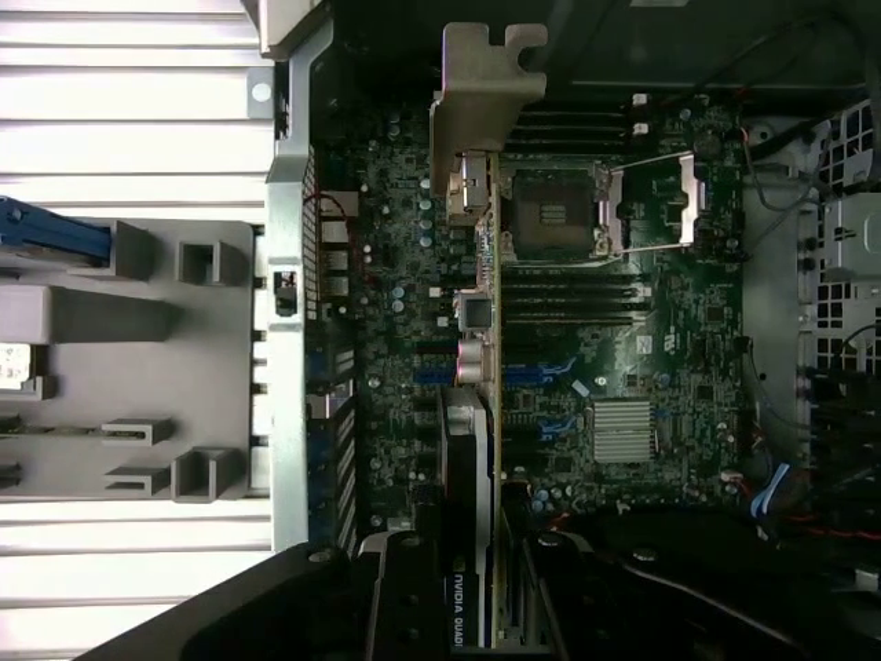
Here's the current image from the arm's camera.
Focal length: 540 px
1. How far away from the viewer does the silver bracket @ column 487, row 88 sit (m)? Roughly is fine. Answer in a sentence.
In this image, the depth of the silver bracket @ column 487, row 88 is roughly 0.12 m.
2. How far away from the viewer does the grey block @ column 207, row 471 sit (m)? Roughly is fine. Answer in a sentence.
In this image, the depth of the grey block @ column 207, row 471 is roughly 0.39 m.
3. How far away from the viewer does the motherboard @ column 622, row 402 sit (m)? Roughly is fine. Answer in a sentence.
In this image, the depth of the motherboard @ column 622, row 402 is roughly 0.39 m.
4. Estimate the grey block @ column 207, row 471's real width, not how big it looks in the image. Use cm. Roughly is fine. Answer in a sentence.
The true width of the grey block @ column 207, row 471 is 5 cm.
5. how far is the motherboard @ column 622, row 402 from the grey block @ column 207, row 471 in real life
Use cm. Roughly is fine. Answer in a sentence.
The real-world distance between the grey block @ column 207, row 471 and the motherboard @ column 622, row 402 is approximately 31 cm.
